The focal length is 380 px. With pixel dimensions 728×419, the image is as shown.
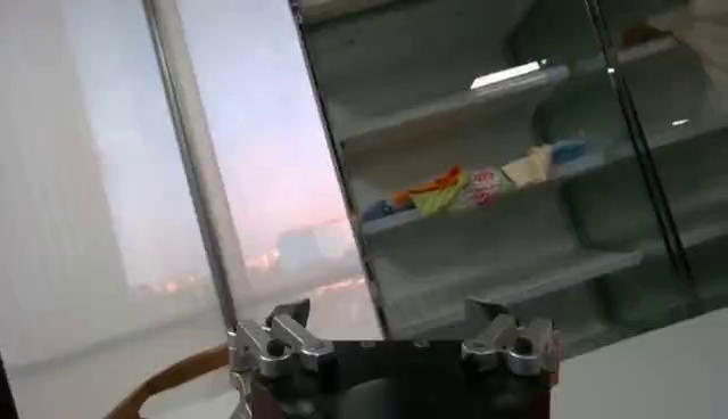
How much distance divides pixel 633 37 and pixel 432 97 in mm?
805

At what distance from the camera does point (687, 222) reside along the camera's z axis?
4.341ft

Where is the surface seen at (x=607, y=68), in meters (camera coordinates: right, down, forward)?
(0.784, -0.469, 1.202)

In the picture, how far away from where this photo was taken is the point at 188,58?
188.1cm

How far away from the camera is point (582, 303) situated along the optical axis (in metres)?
1.572

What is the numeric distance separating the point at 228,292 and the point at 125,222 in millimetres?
615

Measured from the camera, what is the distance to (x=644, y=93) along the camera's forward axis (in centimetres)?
147.7

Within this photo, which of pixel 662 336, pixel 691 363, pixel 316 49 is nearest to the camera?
pixel 691 363

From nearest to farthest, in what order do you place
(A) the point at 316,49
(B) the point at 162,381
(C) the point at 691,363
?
1. (C) the point at 691,363
2. (B) the point at 162,381
3. (A) the point at 316,49

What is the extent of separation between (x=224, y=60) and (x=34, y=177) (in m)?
1.101

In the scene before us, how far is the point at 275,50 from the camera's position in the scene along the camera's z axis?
6.177ft

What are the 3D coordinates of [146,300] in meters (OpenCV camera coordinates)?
(-1.066, 0.417, 1.813)

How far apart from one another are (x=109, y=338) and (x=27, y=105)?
1.236 m

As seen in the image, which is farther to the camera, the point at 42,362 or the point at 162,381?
the point at 42,362

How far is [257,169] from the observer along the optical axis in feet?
6.064

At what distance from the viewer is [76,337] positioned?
1.798m

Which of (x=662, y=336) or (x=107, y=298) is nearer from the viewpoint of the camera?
(x=662, y=336)

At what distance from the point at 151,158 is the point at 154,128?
0.156m

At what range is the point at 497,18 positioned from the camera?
1689 millimetres

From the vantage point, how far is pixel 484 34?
5.657 feet

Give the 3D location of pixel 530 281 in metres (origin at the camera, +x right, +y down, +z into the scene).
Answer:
(0.585, 0.239, 1.325)

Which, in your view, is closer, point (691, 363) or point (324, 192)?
point (691, 363)

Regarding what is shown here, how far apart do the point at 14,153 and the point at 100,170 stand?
43.5 centimetres
